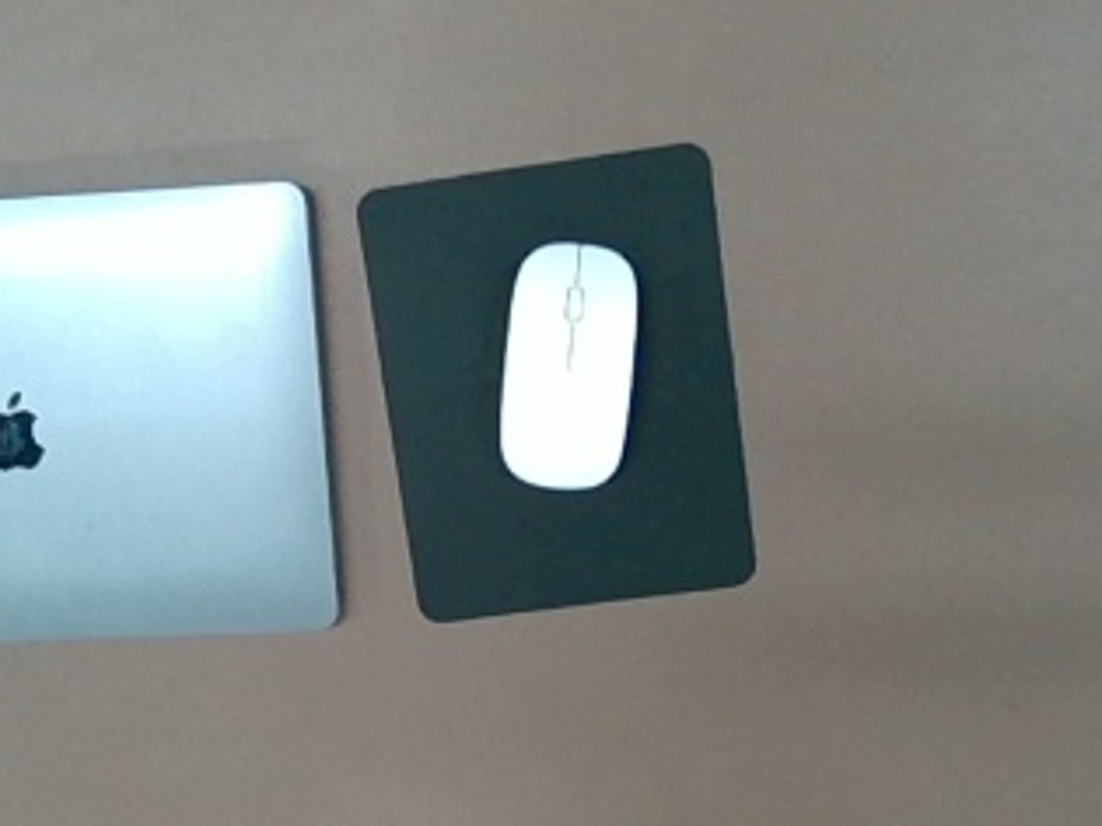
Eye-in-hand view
Operator: For a grab at the centre of this view, which way should the robot correct to get the laptop, left or right?
Robot: left
Operator: Would panning the wrist camera slightly right bring the laptop nearer the image centre?
Robot: no
Operator: Standing equally far from each, which of the mouse or the laptop would call for the shorter focal length to fill the shot?
Robot: the laptop
Operator: To fill a windowsill from end to end, which would you need a smaller number of, the laptop or the mouse?
Robot: the laptop
